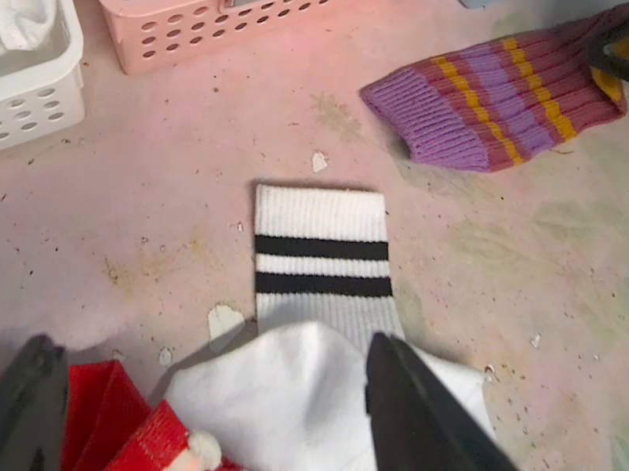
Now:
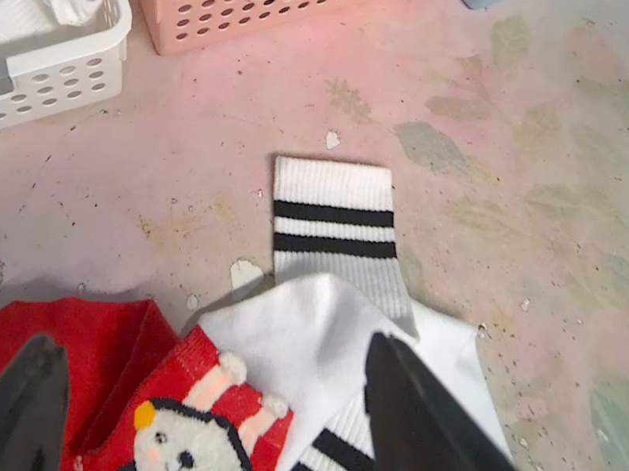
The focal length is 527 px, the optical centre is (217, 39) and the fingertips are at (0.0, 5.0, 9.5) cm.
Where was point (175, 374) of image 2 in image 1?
[137, 463]
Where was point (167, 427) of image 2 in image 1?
out of view
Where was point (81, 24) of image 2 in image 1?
[32, 48]
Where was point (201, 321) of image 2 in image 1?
[175, 380]
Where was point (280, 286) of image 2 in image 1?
[263, 336]
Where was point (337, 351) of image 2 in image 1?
[327, 414]
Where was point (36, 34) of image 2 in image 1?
out of view
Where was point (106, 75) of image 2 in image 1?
[62, 104]
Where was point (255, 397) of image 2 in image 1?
out of view
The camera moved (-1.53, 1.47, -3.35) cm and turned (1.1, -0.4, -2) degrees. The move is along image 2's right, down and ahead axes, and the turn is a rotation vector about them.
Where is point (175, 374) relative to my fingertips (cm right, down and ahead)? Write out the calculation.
Match in image 1: (137, 463)
Lens distortion: small
With the camera's turn undone = (137, 463) rotated by (-1.1, 0.4, 2) degrees = (124, 476)
Disparity in y = 476 - 374 = 102 px
Pixels from centre = 476 - 39 = 437 px
Depth = (focal length · move down - pixels from centre · move ahead) / disparity = (527 · 1.47 - 437 · (-3.35)) / 102 = (774.69 - (-1463.95)) / 102 = 2238.64 / 102 = 21.9 cm
Right of the camera ≈ -1.7 cm
Down from the camera ≈ 12.9 cm
Offset = (right, down, depth) - fingertips = (-1.7, 12.9, 21.9) - (0.0, 5.0, 9.5) = (-1.7, 7.9, 12.4) cm
Between the fingers? no
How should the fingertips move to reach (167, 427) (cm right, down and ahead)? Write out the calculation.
Match in image 1: out of view, so can't triangulate
Depth ≈ 22.3 cm
Right of the camera ≈ -2.1 cm
Down from the camera ≈ 15.3 cm
Offset = (right, down, depth) - fingertips = (-2.1, 15.3, 22.3) - (0.0, 5.0, 9.5) = (-2.1, 10.3, 12.8) cm
Between the fingers? no
